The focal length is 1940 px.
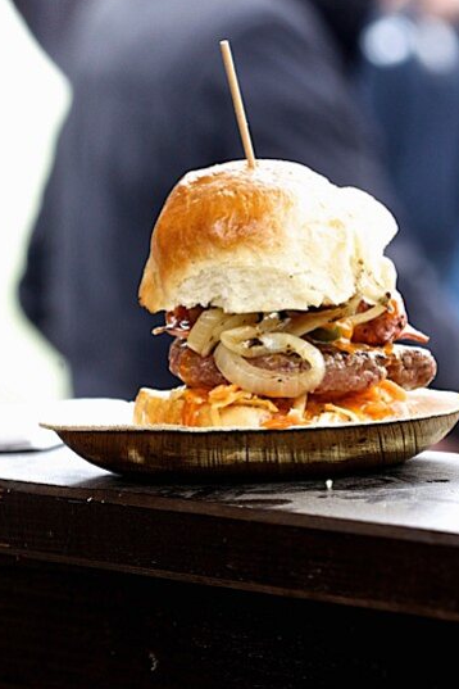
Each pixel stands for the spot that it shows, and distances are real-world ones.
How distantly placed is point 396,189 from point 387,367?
3.79 meters

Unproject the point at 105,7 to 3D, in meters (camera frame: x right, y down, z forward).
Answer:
(-0.25, -0.68, 3.90)

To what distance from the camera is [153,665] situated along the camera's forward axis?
178 centimetres

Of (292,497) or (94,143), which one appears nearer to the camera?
(292,497)

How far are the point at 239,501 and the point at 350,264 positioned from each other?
0.79 ft

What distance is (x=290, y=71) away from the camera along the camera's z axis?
3.64m

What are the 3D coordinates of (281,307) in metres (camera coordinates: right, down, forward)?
(0.05, -0.03, 1.69)

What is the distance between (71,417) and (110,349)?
5.87ft

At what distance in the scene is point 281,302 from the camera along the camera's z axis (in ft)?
5.55

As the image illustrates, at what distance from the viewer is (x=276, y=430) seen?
5.45ft

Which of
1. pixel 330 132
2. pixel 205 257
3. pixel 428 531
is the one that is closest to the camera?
pixel 428 531

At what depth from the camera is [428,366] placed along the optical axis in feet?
5.80

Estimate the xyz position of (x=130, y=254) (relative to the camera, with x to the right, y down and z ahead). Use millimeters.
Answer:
(-190, -171, 3707)

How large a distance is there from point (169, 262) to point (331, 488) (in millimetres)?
251

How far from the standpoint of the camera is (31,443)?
2.00m

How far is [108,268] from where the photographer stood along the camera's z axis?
12.3 feet

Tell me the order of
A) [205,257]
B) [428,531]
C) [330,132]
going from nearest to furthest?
[428,531], [205,257], [330,132]

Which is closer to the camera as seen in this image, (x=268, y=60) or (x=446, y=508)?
(x=446, y=508)

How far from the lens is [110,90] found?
373 cm

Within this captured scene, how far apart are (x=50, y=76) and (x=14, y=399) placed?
77cm

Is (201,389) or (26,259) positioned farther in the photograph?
(26,259)

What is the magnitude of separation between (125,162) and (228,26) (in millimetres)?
325

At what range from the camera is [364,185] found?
11.9 feet
